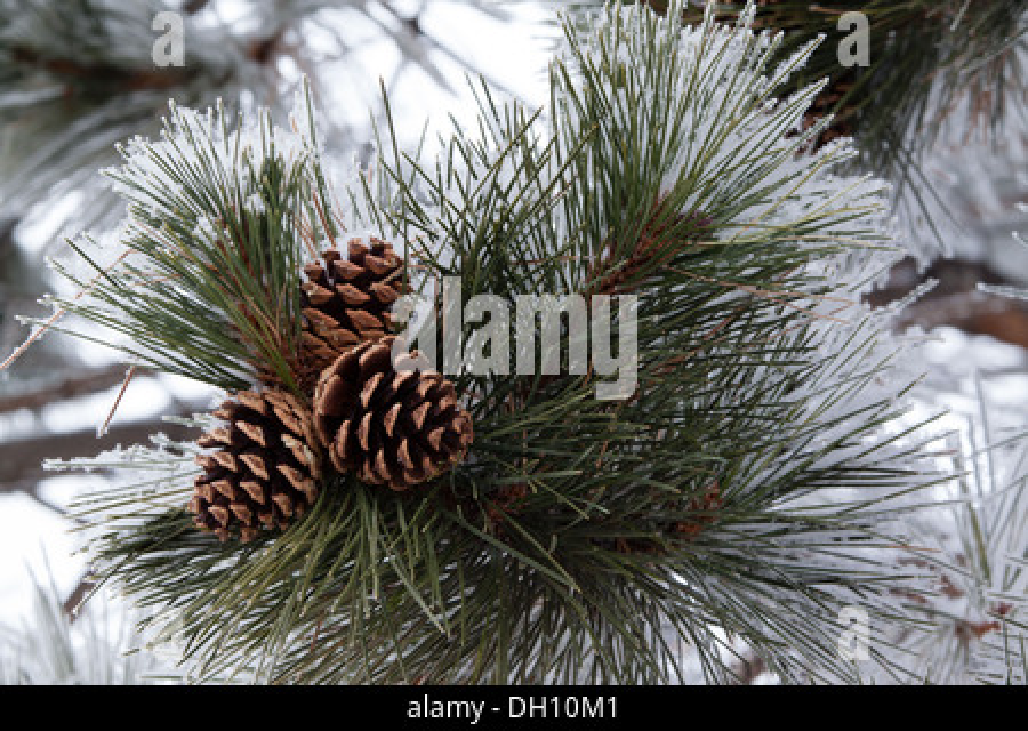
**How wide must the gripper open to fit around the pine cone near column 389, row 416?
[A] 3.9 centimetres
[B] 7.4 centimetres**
B

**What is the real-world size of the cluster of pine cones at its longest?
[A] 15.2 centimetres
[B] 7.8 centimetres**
A

